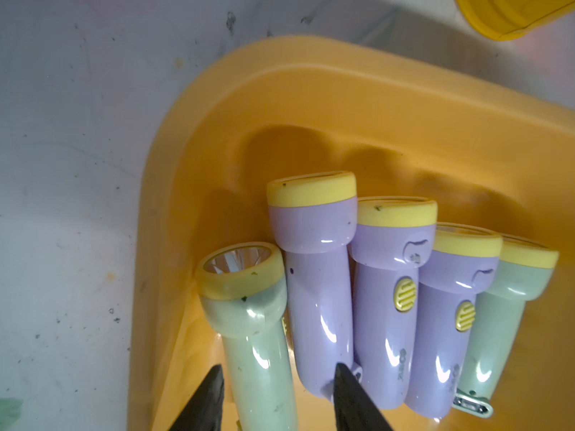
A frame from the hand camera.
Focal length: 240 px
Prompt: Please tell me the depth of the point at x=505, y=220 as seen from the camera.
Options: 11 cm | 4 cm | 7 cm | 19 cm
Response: 19 cm

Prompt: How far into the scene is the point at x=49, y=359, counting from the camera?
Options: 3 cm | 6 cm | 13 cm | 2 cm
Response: 13 cm

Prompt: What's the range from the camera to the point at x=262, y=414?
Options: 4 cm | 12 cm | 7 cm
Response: 12 cm

